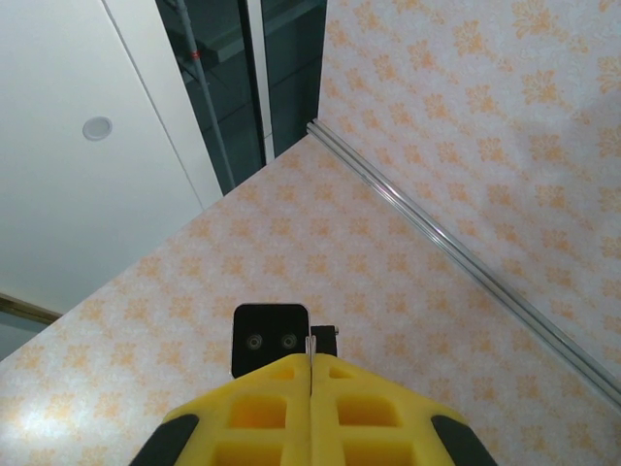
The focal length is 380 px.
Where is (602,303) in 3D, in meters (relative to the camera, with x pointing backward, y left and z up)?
(-0.671, -0.514, -0.131)

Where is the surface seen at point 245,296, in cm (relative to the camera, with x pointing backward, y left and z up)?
(-83.1, 15.0, -14.6)

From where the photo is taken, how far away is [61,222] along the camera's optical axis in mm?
2045

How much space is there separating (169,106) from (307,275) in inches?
64.27

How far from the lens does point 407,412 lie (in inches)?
2.55

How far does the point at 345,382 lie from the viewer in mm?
75

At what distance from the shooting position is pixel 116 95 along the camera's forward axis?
5.824 ft

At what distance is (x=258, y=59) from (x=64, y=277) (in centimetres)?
180.1

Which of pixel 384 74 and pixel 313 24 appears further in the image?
pixel 313 24

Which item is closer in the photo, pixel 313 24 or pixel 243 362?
pixel 243 362

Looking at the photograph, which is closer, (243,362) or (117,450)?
(243,362)

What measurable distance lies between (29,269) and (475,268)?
2.334m

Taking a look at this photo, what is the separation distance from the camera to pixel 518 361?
0.799 meters

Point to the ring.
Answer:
(310, 348)

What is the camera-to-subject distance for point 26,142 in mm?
1609

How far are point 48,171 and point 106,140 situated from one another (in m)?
0.299

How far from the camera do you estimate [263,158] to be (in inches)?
125.22

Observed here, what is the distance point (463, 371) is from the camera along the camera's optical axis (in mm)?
787
